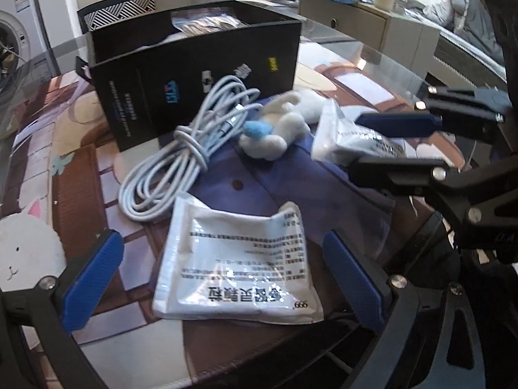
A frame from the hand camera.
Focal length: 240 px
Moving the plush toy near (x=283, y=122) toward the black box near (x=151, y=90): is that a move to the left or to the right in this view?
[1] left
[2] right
[1] left

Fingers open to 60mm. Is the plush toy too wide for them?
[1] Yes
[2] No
[2] No

